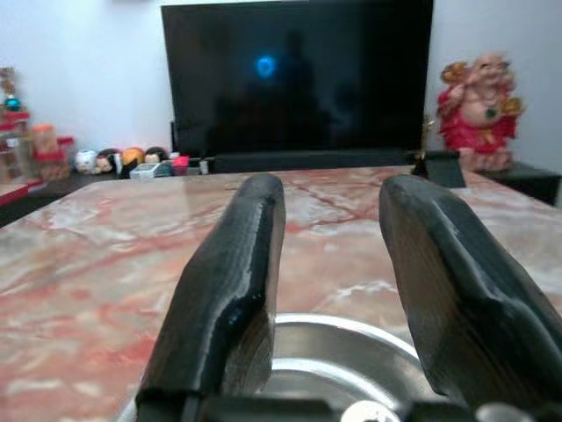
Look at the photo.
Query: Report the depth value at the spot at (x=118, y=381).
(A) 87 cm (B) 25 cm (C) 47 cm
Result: (B)
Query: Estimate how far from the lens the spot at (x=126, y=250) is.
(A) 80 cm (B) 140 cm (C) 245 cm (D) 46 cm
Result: (D)
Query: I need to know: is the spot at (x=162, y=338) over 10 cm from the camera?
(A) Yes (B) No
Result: (B)
